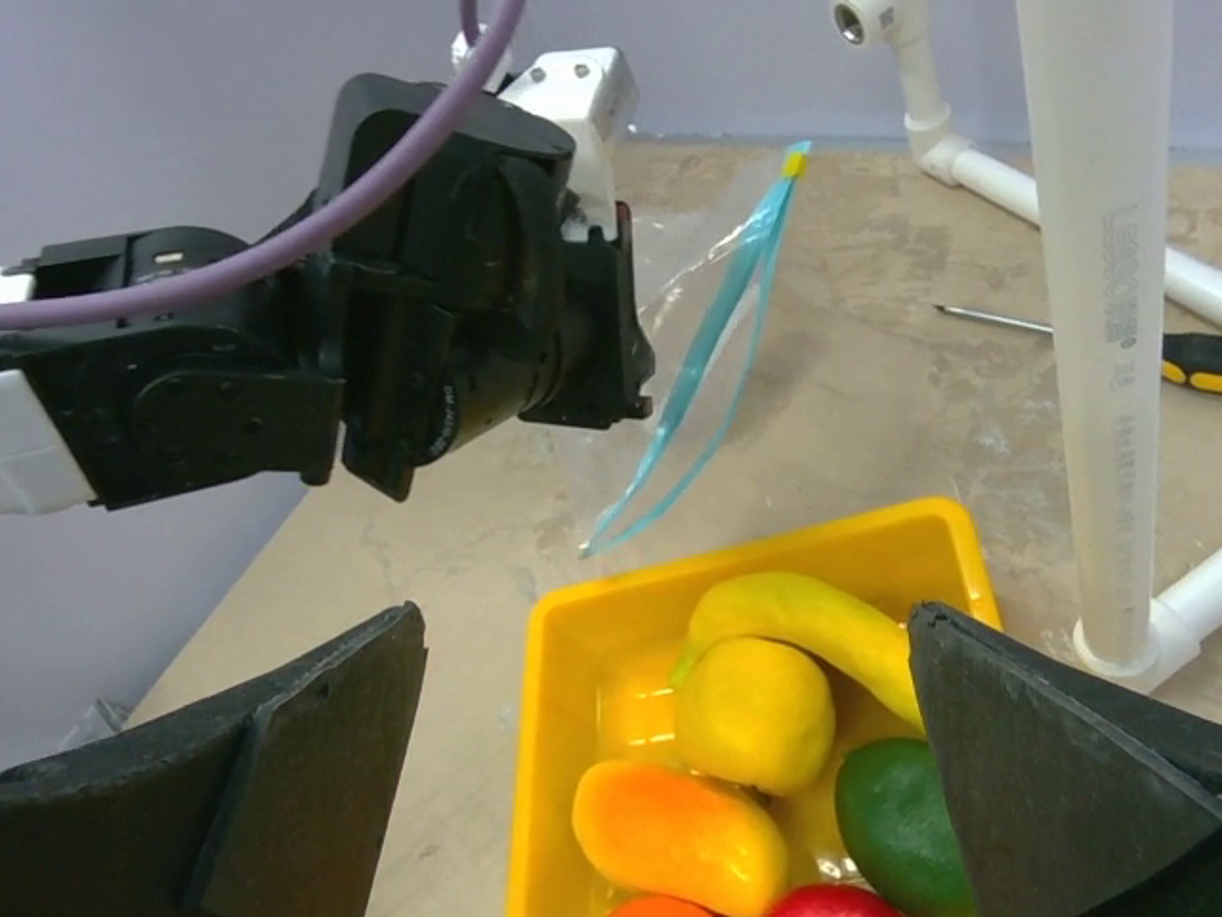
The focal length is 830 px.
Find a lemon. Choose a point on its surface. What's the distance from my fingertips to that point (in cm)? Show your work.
Where the fingertips would meet: at (665, 617), depth ≈ 14.8 cm
Lemon: at (753, 692), depth ≈ 38.6 cm
Ahead = object depth − fingertip depth = 38.6 − 14.8 = 23.8 cm
Right of the fingertips ≈ 3.8 cm
Down from the fingertips ≈ 7.7 cm
Total distance = √(ahead² + right² + down²) = √(23.8² + 3.8² + 7.7²) = 25.3 cm
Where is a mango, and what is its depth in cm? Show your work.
Pixel: (680, 839)
Opposite edges: (573, 807), (788, 867)
Apparent size = √((788 − 573)² + (867 − 807)²) = 223 px
True size ≈ 11.1 cm
Depth = focal length × true size / apparent size = 830 × 11.1 / 223 = 41.3 cm
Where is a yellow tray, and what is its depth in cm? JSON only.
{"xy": [900, 554], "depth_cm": 42.8}
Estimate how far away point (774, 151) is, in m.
0.734
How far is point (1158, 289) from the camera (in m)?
0.189
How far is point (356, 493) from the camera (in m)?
0.712
